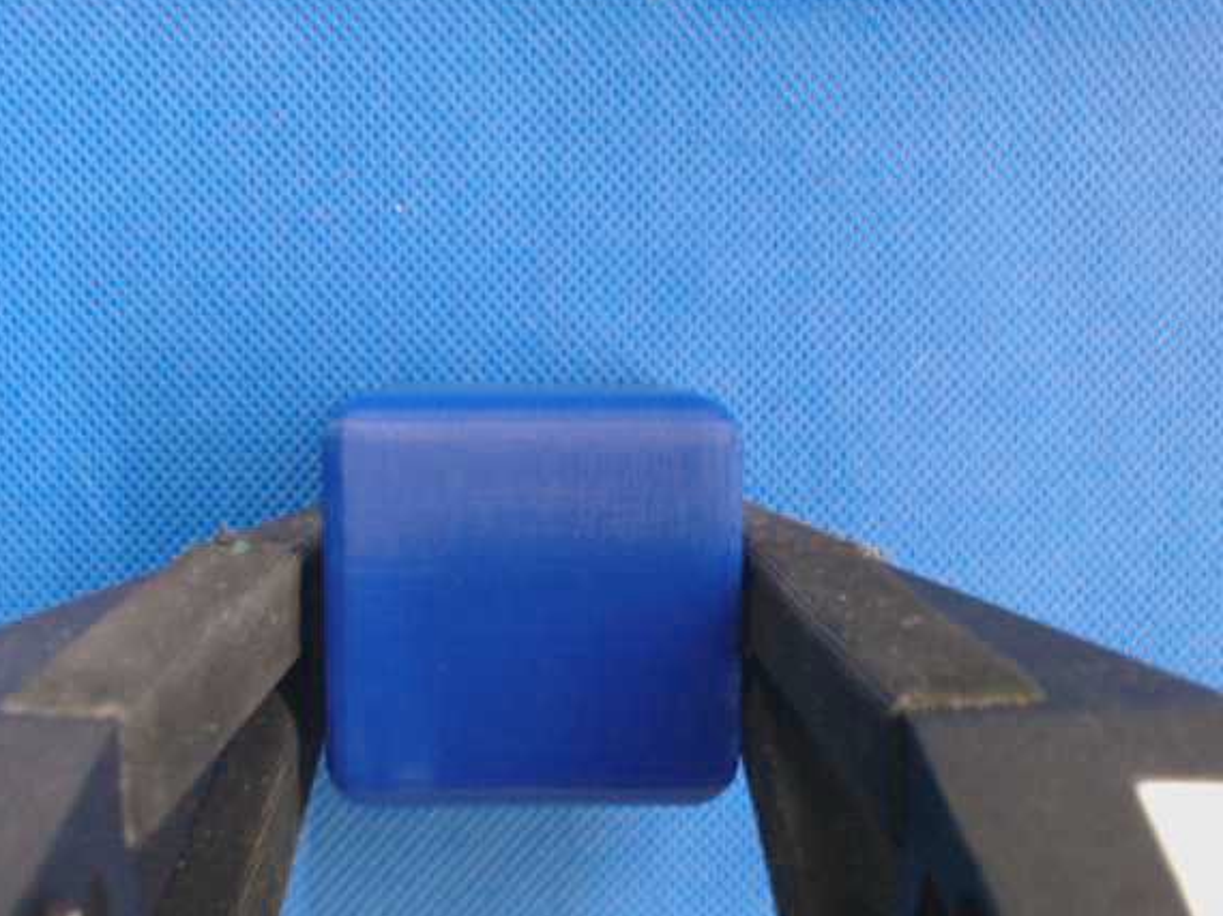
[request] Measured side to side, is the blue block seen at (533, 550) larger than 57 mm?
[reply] No
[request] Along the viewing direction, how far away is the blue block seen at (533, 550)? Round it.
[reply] 13 cm
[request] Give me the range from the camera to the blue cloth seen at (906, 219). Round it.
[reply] 14 cm
